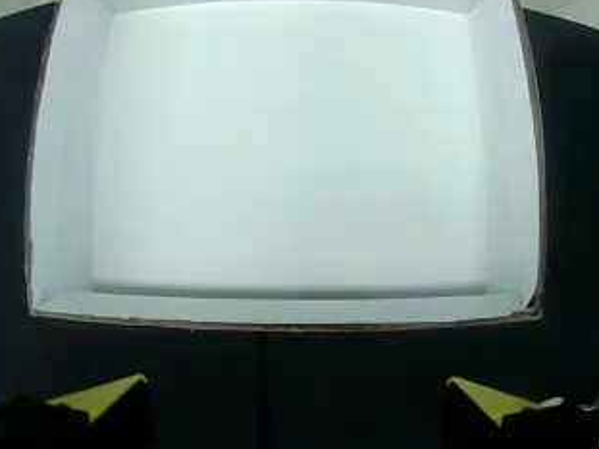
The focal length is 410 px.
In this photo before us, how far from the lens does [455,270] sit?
347mm

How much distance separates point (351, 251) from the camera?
1.143 feet

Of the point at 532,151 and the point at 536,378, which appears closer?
the point at 532,151

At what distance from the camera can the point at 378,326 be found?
0.809 ft

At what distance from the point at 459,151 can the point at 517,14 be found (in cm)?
14.0

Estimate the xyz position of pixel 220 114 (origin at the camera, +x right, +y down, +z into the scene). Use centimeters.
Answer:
(-7.0, -9.9, 35.2)

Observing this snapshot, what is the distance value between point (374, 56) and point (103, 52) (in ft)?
0.877

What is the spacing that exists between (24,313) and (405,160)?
1.356ft

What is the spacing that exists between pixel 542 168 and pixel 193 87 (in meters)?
0.302

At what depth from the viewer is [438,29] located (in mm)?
355

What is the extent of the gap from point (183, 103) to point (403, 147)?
0.667 ft

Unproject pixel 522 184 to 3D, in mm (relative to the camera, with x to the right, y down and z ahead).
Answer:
(172, -33, 279)

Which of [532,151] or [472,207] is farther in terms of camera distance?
[472,207]

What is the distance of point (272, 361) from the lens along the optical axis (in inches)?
13.77

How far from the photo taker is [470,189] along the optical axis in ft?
1.152

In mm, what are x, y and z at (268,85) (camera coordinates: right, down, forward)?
(-27, -126, 353)

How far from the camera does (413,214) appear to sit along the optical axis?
350 mm

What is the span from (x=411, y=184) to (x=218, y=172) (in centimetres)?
17.0

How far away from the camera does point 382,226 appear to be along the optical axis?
1.147 feet

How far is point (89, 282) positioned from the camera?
0.339m
